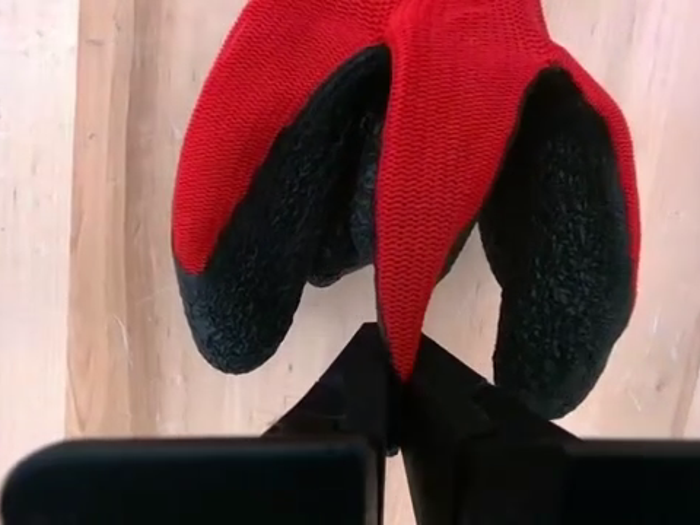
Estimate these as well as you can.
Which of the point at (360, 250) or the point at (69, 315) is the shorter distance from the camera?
The point at (360, 250) is closer to the camera.
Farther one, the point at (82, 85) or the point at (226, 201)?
Looks like the point at (82, 85).
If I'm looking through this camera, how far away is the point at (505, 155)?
Close to 0.083 meters.
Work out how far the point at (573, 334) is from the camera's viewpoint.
Roughly 0.093 meters from the viewpoint.
